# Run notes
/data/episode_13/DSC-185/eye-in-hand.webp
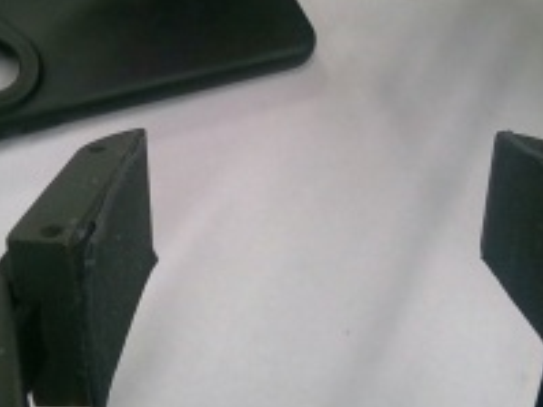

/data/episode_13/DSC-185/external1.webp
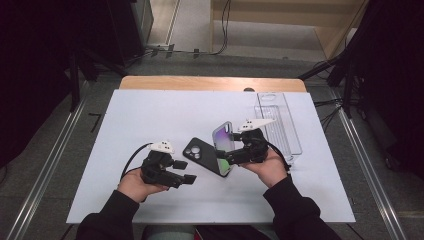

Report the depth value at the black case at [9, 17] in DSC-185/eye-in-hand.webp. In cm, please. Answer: Depth: 16.7 centimeters.
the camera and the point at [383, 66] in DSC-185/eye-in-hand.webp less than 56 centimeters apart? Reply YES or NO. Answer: YES
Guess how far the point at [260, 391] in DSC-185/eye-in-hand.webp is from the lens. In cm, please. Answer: Looks like 16.8 centimeters.
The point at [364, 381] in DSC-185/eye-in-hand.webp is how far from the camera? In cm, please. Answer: Looks like 18.1 centimeters.
